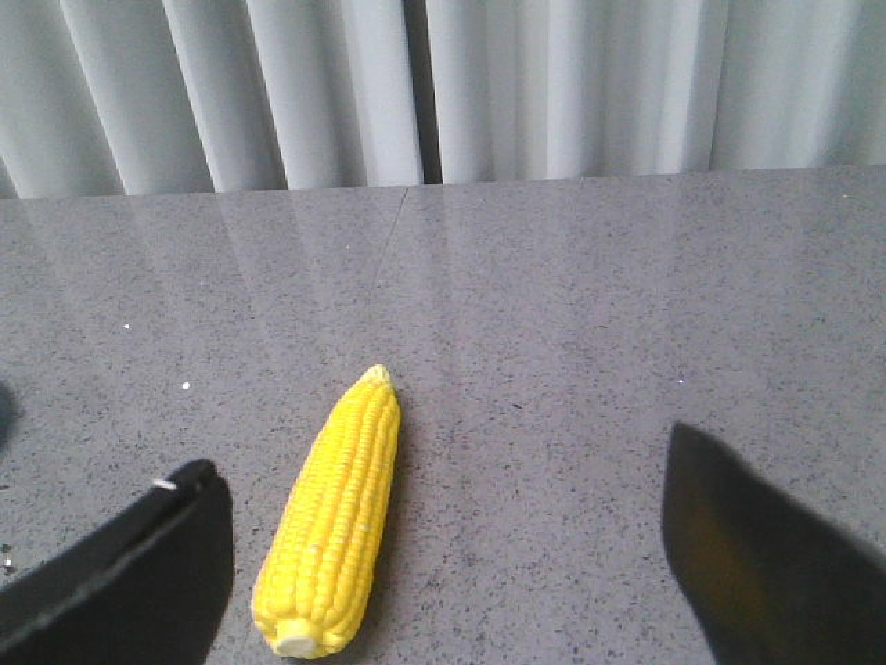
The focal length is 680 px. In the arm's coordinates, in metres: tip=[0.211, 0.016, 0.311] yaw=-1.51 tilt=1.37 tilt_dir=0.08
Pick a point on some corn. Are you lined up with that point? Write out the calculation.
Corn: pixel (314, 578)
Going straight down, the gripper lands: below the picture
Offset right in the picture ≈ -0.074 m
Offset up in the picture ≈ 0.104 m
Picture right, in the arm's axes = (cos(yaw), sin(yaw)) = (cos(-1.51), sin(-1.51)) = (0.061, -0.998)
Picture up, in the arm's axes = (-sin(yaw), cos(yaw)) = (0.998, 0.061)
Move = offset right × picture right + offset up × picture up = -0.074 × (0.061, -0.998) + 0.104 × (0.998, 0.061) = (0.099, 0.080) m
Goal = tip + move = (0.211, 0.016) + (0.099, 0.080) = (0.310, 0.096) m
Distance to move = √(0.099² + 0.080²) = 0.127 m
Lined up (within 0.02 m)? 0.127 ≥ 0.02, so no
